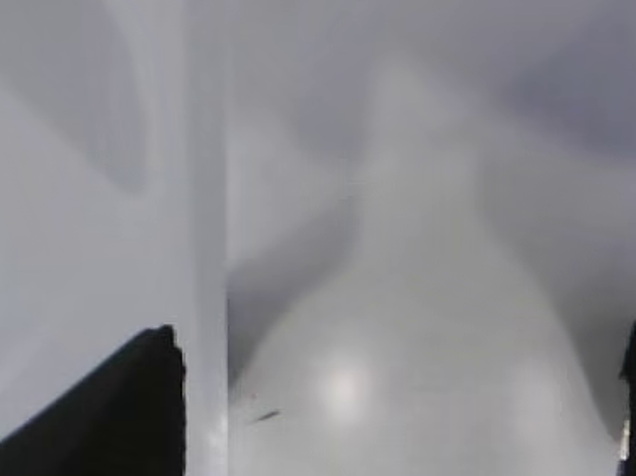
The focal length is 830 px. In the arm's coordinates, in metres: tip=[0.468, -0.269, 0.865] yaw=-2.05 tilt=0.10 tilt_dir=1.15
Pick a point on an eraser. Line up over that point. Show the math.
Eraser: at (449, 284)
Going straight down, the gripper lands at: (406, 340)
Error right in the picture: about 0.007 m
Error up in the picture: about 0.009 m
Picture right, in the arm's axes = (cos(yaw), sin(yaw)) = (cos(-2.05), sin(-2.05)) = (-0.461, -0.887)
Picture up, in the arm's axes = (-sin(yaw), cos(yaw)) = (0.887, -0.461)
Move = error right * picture right + error up * picture up = 0.007 * (-0.461, -0.887) + 0.009 * (0.887, -0.461) = (0.005, -0.010) m
New position = tip + move = (0.468, -0.269) + (0.005, -0.010) = (0.473, -0.279) m
Length of the move = sqrt(0.005^2 + (-0.010)^2) = 0.011 m
Already lined up (within 0.02 m)? 0.011 < 0.02, so yes
